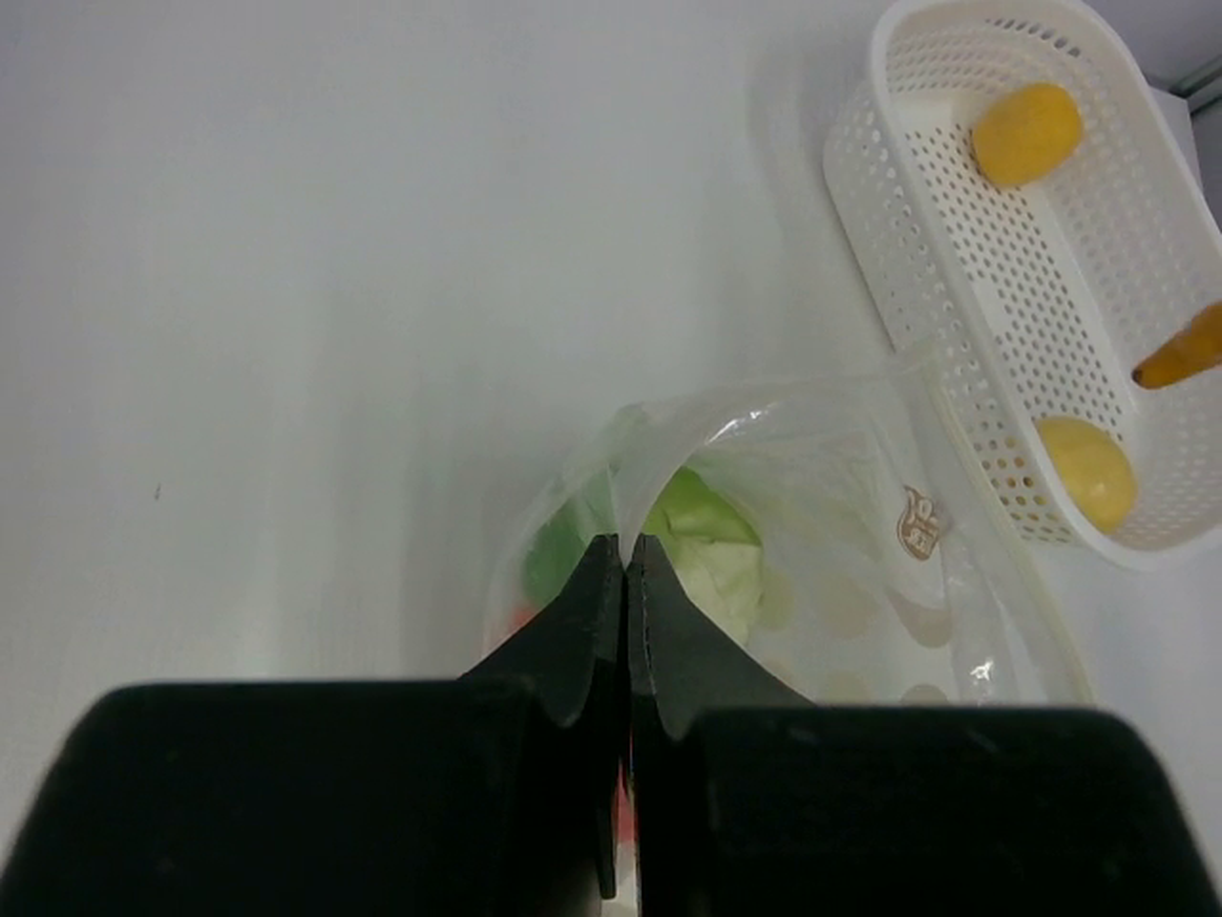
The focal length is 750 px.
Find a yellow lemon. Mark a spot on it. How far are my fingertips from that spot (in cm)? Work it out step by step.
Where the fingertips would meet: at (625, 556), depth ≈ 14.9 cm
Yellow lemon: at (1028, 132), depth ≈ 49.2 cm
Forward = object depth - fingertip depth = 49.2 - 14.9 = 34.3 cm
Right of the fingertips ≈ 27.1 cm
Down from the fingertips ≈ -23.7 cm
Total distance = √(forward² + right² + down²) = √(34.3² + 27.1² + (-23.7)²) = 49.7 cm
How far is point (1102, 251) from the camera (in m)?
0.529
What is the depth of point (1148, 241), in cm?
50.6
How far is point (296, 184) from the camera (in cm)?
36.1
